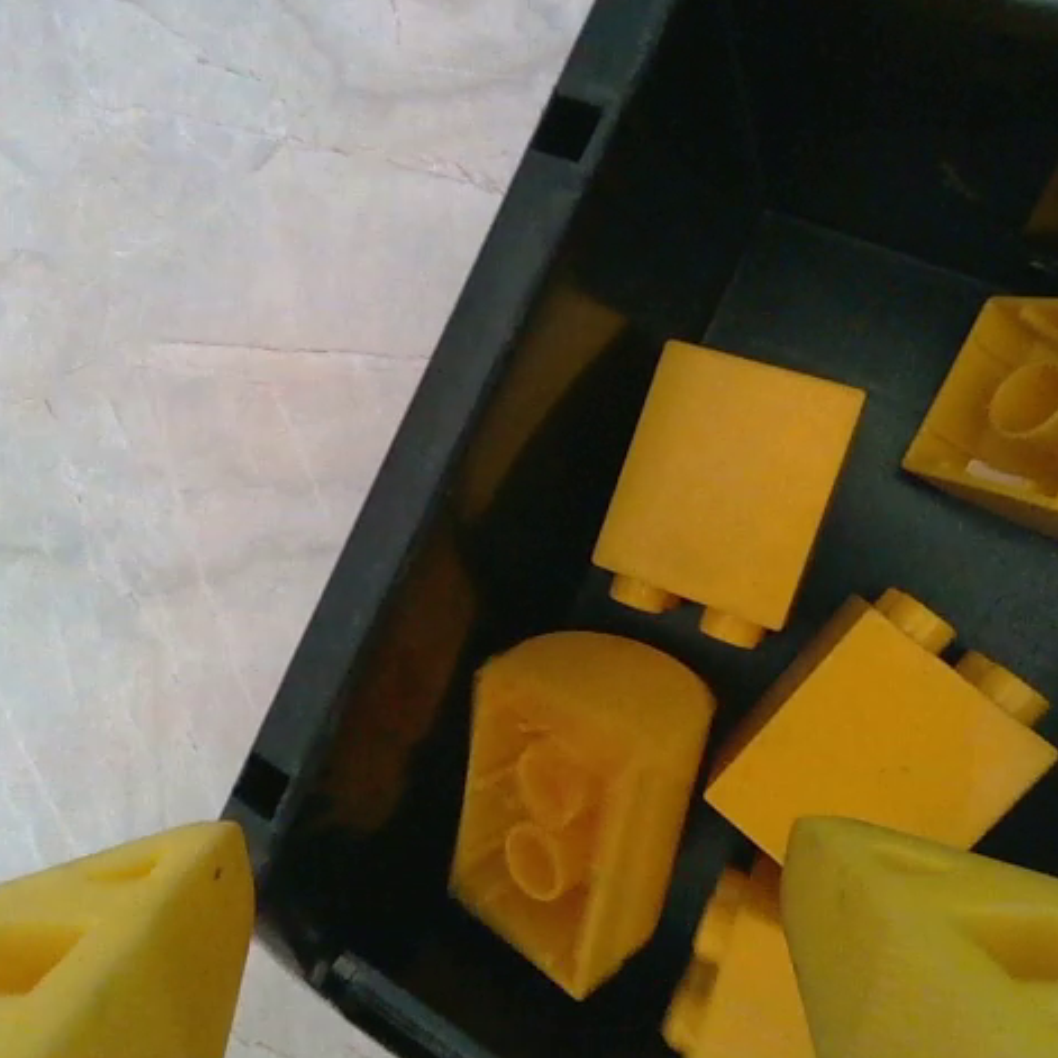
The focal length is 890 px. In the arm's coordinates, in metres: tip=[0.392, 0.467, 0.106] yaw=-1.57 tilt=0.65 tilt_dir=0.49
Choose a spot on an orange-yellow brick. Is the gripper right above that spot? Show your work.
Orange-yellow brick: pixel (881, 733)
Going straight down, the gripper lands at: (618, 783)
Error right in the image ≈ 0.039 m
Error up in the image ≈ 0.009 m
Image right, in the arm's axes = (cos(yaw), sin(yaw)) = (cos(-1.57), sin(-1.57)) = (0.001, -1.000)
Image up, in the arm's axes = (-sin(yaw), cos(yaw)) = (1.000, 0.001)
Move = error right * image right + error up * image up = 0.039 * (0.001, -1.000) + 0.009 * (1.000, 0.001) = (0.009, -0.039) m
Target = tip + move = (0.392, 0.467) + (0.009, -0.039) = (0.401, 0.428) m
Length of the move = sqrt(0.009^2 + (-0.039)^2) = 0.040 m
Lined up (within 0.02 m)? 0.040 >= 0.02, so no
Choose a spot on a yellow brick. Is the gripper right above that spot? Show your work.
Yellow brick: pixel (742, 441)
Going straight down, the gripper lands at: (618, 783)
Error right in the image ≈ 0.022 m
Error up in the image ≈ 0.053 m
Image right, in the arm's axes = (cos(yaw), sin(yaw)) = (cos(-1.57), sin(-1.57)) = (0.001, -1.000)
Image up, in the arm's axes = (-sin(yaw), cos(yaw)) = (1.000, 0.001)
Move = error right * image right + error up * image up = 0.022 * (0.001, -1.000) + 0.053 * (1.000, 0.001) = (0.053, -0.022) m
Target = tip + move = (0.392, 0.467) + (0.053, -0.022) = (0.445, 0.445) m
Length of the move = sqrt(0.053^2 + (-0.022)^2) = 0.057 m
Lined up (within 0.02 m)? 0.057 >= 0.02, so no
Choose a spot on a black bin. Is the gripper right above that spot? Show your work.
Black bin: pixel (796, 180)
Going straight down, the gripper lands at: (618, 783)
Error right in the image ≈ 0.031 m
Error up in the image ≈ 0.099 m
Image right, in the arm's axes = (cos(yaw), sin(yaw)) = (cos(-1.57), sin(-1.57)) = (0.001, -1.000)
Image up, in the arm's axes = (-sin(yaw), cos(yaw)) = (1.000, 0.001)
Move = error right * image right + error up * image up = 0.031 * (0.001, -1.000) + 0.099 * (1.000, 0.001) = (0.099, -0.031) m
Target = tip + move = (0.392, 0.467) + (0.099, -0.031) = (0.491, 0.436) m
Length of the move = sqrt(0.099^2 + (-0.031)^2) = 0.104 m
Lined up (within 0.02 m)? 0.104 >= 0.02, so no
